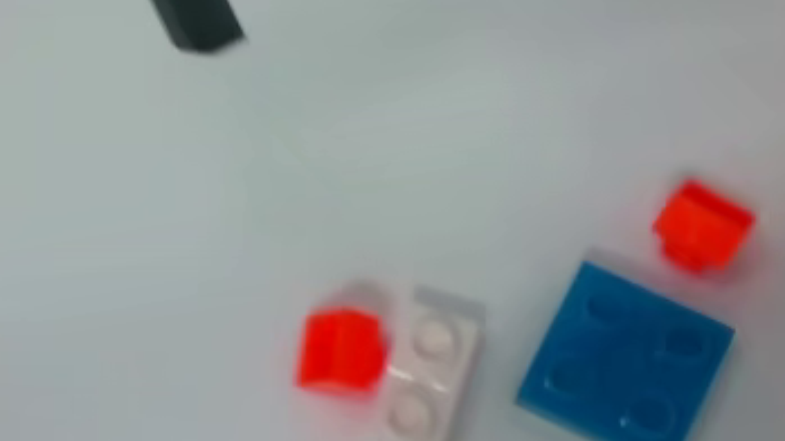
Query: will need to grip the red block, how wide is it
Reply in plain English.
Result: Around 1.8cm across.
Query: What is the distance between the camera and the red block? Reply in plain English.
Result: I'd estimate 27.7cm.
